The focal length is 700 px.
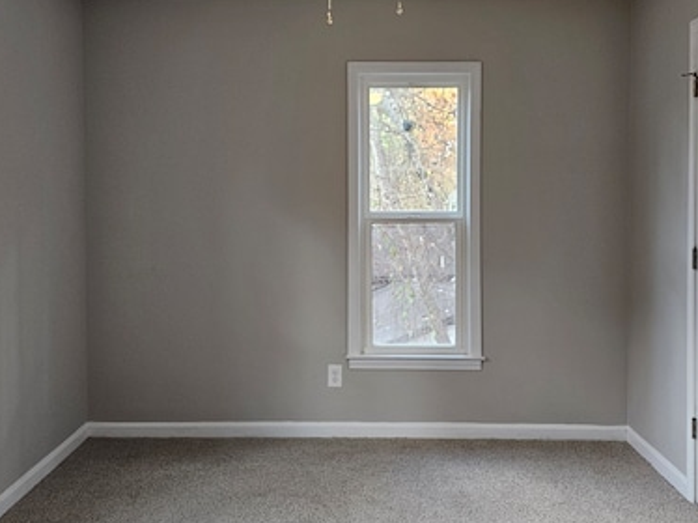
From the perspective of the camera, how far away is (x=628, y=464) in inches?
142

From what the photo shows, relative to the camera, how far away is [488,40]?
149 inches

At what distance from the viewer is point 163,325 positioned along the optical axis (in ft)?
13.1

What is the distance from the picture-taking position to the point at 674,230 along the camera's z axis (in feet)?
10.8

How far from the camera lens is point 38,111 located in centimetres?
336

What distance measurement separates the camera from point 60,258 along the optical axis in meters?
3.64

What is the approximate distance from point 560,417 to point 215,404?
1941mm

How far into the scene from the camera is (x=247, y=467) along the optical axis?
3568 mm

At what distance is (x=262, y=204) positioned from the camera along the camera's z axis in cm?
391

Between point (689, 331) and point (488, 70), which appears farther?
point (488, 70)

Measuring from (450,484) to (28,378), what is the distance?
204 centimetres

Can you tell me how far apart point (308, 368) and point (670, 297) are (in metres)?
1.93

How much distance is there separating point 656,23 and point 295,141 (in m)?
1.94

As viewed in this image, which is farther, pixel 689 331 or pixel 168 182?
pixel 168 182

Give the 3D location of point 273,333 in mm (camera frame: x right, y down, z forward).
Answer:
(-423, 399, 3971)

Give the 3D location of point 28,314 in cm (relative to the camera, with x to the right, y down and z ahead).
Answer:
(-149, 24, 331)

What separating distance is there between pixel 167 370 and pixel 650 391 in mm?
2605

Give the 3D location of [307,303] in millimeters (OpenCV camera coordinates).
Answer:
(-234, 231, 3948)

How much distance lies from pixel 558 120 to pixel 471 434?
1.81 meters

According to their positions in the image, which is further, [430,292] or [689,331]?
[430,292]

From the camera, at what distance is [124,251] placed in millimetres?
3957
